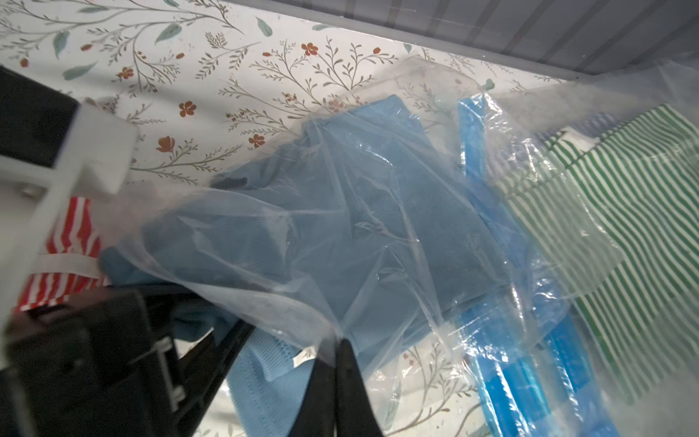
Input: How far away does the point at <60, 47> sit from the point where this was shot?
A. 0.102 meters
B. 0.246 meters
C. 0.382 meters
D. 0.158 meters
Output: B.
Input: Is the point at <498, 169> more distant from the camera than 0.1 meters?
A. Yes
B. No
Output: A.
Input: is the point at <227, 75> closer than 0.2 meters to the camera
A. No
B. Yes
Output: A.
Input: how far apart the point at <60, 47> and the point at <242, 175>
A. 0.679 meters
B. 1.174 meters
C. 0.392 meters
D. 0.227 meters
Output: D.
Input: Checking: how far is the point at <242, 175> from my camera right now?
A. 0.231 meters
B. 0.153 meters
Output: A.
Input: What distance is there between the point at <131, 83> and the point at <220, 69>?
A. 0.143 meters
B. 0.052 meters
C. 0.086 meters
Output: C.
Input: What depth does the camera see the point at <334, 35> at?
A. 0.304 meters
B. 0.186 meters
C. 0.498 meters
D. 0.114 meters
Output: A.
